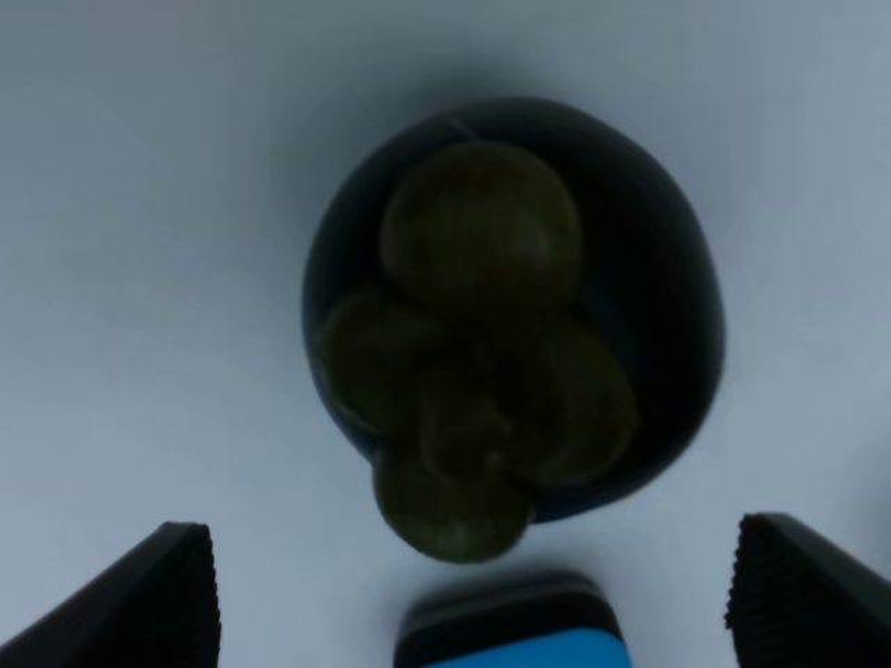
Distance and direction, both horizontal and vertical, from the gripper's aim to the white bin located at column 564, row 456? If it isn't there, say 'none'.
none
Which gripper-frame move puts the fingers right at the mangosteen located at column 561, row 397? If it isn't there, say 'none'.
Right 9mm; up 32mm; back 15mm.
